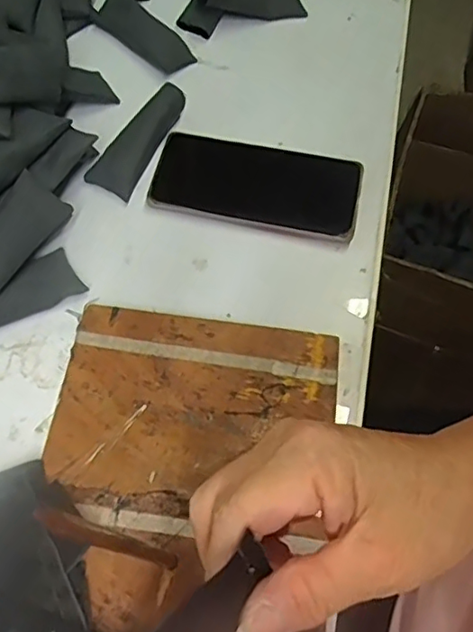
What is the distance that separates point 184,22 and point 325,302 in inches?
12.11

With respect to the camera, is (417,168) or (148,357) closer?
(148,357)

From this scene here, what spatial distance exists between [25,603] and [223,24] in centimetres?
49.2

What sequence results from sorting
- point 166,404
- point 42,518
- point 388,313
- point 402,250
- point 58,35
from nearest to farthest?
point 42,518, point 166,404, point 58,35, point 388,313, point 402,250

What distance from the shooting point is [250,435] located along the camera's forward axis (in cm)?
36.7

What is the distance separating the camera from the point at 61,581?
318mm

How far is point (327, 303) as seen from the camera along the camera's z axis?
429 mm

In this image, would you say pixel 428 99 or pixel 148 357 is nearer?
pixel 148 357

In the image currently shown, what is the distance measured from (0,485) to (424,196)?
0.931m

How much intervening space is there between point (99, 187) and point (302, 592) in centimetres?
35.1

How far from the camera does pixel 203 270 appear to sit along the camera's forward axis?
433 mm

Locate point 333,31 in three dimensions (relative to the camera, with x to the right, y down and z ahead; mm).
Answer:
(95, -278, 557)

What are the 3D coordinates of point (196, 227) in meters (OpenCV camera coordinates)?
(-0.031, -0.068, 0.444)

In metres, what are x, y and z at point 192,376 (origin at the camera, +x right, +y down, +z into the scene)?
(-0.029, 0.039, 0.384)

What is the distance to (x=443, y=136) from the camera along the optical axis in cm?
98.7

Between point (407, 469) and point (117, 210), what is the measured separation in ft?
1.053

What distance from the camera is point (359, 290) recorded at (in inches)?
16.96

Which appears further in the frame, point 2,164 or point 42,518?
point 2,164

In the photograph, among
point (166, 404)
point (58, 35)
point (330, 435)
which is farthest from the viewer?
point (58, 35)

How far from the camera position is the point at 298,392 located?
38.1 centimetres

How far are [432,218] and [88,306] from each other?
0.820m

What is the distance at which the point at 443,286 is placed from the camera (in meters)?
0.741

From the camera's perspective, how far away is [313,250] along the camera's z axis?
1.449ft
